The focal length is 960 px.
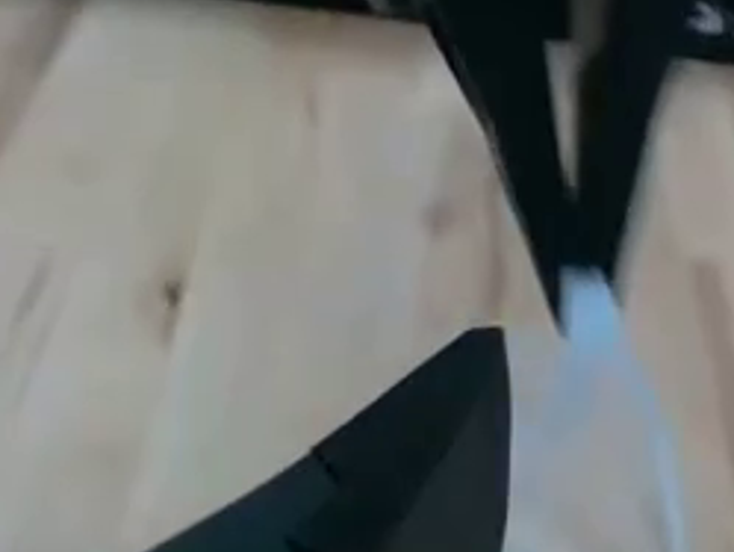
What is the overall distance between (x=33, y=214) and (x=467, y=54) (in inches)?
11.98

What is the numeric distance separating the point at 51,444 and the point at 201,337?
63 mm

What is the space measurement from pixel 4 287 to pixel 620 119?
0.30m

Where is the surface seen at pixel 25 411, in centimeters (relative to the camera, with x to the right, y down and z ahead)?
(-11.5, 4.6, 37.2)

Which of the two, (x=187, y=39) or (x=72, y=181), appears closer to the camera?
(x=72, y=181)

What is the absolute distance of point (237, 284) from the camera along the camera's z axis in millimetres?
414

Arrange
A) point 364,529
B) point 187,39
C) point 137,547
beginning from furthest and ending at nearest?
point 187,39, point 137,547, point 364,529

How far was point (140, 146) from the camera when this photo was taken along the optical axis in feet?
1.52

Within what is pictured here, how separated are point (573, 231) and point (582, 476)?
0.676 feet

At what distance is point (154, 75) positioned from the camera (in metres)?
0.50

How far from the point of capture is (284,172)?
45.8 centimetres

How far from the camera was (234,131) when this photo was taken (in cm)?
47.4

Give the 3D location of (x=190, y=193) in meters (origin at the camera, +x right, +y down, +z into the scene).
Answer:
(-0.074, -0.037, 0.446)

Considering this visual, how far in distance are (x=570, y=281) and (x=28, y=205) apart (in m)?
0.32

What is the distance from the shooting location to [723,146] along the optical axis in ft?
1.61

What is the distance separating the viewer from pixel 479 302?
0.41 metres

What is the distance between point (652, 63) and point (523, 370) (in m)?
0.23

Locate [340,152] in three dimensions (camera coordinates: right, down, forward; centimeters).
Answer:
(-1.1, -5.9, 46.9)

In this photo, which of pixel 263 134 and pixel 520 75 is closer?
pixel 520 75

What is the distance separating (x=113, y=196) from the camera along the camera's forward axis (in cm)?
44.4

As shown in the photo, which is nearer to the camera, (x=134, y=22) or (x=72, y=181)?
(x=72, y=181)

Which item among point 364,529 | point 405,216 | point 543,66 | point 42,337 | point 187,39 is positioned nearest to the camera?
point 364,529

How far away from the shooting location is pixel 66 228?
430 mm
